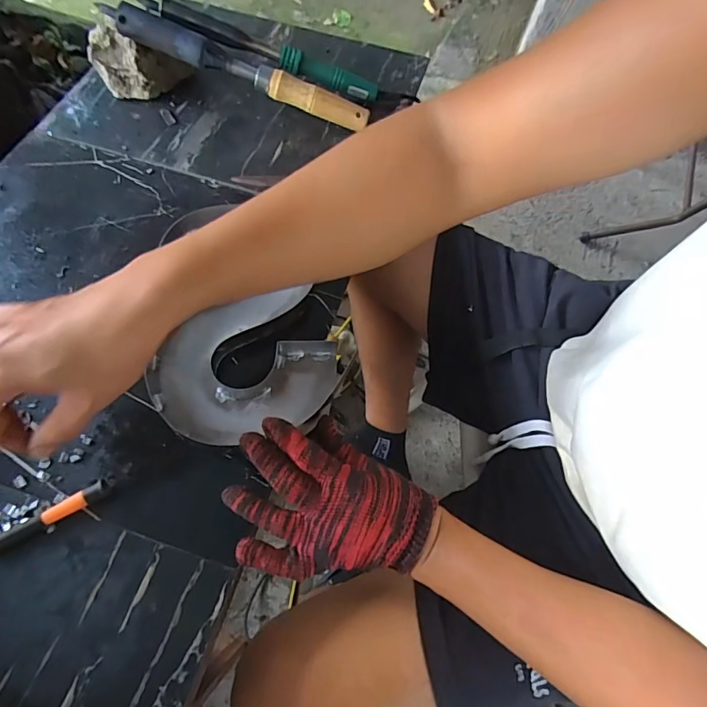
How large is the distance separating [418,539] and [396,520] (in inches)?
1.01

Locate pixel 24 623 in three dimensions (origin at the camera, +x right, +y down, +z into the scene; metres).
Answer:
(-0.237, 0.194, 0.314)

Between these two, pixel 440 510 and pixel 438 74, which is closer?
pixel 440 510

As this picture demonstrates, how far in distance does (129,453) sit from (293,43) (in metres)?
0.604

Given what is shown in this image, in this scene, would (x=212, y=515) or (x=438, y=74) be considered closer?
(x=212, y=515)

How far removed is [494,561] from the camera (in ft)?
1.195

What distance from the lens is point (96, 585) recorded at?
12.93 inches

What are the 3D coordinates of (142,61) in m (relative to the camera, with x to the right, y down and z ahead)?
(-0.246, -0.338, 0.526)

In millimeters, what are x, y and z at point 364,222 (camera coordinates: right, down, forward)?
(7, -92, 324)

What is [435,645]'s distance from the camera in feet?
1.246

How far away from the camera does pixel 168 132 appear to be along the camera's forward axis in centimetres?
54.4

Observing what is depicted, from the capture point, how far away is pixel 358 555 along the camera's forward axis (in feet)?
1.174

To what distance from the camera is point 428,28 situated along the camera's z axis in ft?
7.083

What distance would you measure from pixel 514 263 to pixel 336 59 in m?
0.378

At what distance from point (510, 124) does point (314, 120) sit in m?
0.354

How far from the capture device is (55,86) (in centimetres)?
120.0

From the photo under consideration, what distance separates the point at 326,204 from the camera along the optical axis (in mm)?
304

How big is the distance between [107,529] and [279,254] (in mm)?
252

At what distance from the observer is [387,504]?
356 millimetres

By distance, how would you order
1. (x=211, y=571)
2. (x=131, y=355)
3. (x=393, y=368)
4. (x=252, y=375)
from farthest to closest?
(x=393, y=368)
(x=252, y=375)
(x=211, y=571)
(x=131, y=355)

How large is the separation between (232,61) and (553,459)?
550mm

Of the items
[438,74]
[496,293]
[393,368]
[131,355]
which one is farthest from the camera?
[438,74]

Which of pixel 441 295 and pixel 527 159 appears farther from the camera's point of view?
pixel 441 295
